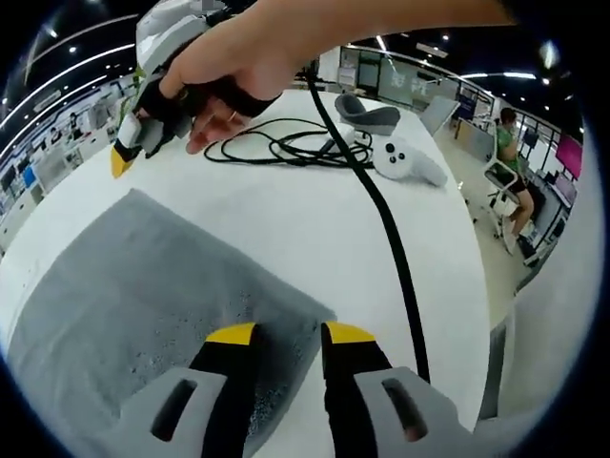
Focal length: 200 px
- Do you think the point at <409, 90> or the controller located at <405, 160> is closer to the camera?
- The controller located at <405, 160>.
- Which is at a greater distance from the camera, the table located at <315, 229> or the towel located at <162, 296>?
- The table.
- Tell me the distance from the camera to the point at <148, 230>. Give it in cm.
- About 18.7 cm.
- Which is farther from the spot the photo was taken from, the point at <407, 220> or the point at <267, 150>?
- The point at <267, 150>.
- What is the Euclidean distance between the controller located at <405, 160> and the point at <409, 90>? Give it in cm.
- About 601.3 cm.
